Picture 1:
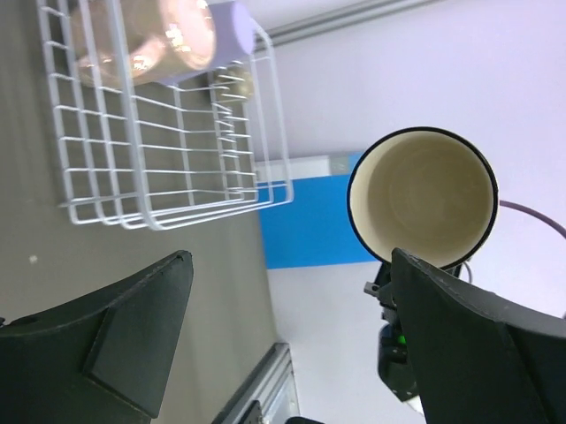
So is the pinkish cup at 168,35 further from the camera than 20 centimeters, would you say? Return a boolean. true
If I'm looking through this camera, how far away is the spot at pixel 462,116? approximately 69.9 centimeters
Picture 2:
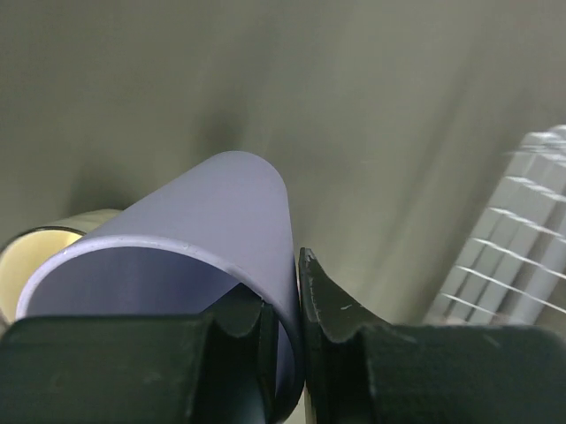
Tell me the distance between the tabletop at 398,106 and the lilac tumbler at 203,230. approximately 25.8 centimeters
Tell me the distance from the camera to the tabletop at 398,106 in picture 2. approximately 29.8 centimeters
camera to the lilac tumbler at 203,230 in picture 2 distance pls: approximately 9.1 centimeters
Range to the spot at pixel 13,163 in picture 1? approximately 29.1 centimeters
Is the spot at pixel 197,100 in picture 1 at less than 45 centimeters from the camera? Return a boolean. false
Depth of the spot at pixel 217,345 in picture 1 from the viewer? approximately 55.7 centimeters
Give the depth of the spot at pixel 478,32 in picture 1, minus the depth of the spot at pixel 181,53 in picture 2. 39.7 centimeters
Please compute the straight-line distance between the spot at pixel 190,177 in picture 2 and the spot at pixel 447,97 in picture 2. approximately 25.4 centimeters
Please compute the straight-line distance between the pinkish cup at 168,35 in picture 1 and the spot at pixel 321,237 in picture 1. approximately 54.0 centimeters
